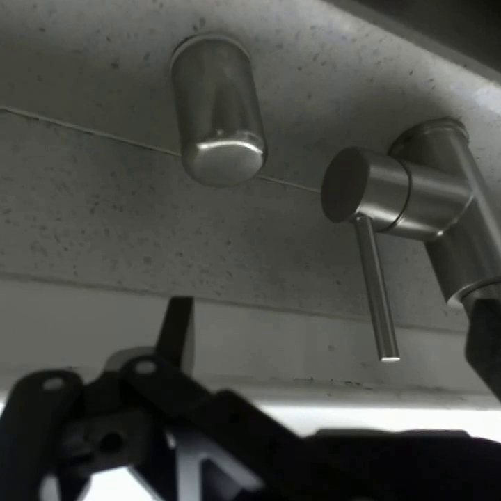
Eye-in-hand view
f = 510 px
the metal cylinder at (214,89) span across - 4 cm.
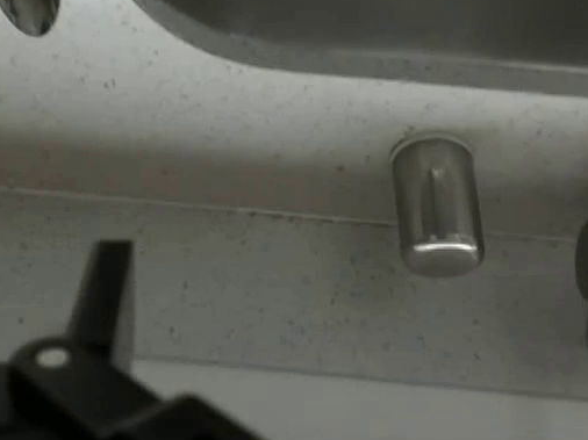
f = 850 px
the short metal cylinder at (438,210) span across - 4 cm.
